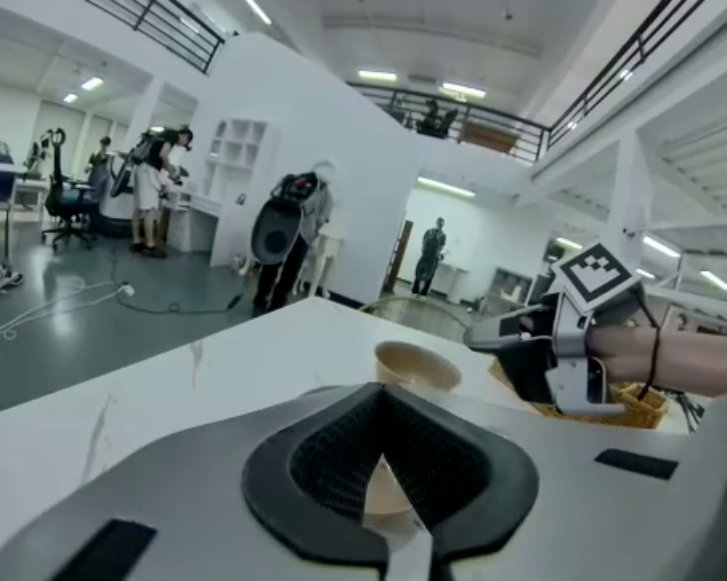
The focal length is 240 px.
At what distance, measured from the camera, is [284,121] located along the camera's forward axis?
8.685 feet

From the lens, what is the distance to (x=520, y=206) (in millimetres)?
4367

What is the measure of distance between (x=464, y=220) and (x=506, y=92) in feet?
14.424

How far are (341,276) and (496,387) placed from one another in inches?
98.45

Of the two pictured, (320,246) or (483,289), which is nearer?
(320,246)

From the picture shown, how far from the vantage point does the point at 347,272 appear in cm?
279.9

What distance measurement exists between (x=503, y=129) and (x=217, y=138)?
478.9cm

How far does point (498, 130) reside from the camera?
10.902ft

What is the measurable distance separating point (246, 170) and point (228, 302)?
1.863 metres

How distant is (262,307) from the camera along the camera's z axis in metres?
2.059

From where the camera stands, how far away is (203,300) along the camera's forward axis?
180.8 centimetres

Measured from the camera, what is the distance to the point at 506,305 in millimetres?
4728

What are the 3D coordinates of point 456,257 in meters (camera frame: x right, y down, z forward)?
(1.944, -0.670, 4.822)

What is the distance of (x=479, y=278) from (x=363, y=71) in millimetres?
6858

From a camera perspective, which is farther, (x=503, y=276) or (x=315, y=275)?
(x=503, y=276)

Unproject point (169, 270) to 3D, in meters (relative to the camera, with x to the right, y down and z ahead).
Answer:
(-1.924, -0.158, 2.060)

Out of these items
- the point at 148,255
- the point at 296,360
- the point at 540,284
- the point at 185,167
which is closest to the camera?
the point at 296,360

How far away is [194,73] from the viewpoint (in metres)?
2.649

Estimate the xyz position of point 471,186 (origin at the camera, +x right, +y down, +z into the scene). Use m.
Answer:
(2.252, -2.147, 4.518)

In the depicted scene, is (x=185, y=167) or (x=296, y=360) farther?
(x=185, y=167)

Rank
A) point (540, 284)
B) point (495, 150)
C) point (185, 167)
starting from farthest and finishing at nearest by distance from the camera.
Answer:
1. point (540, 284)
2. point (495, 150)
3. point (185, 167)

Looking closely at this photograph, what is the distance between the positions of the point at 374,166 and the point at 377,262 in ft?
3.640

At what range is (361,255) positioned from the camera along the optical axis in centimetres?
273.5
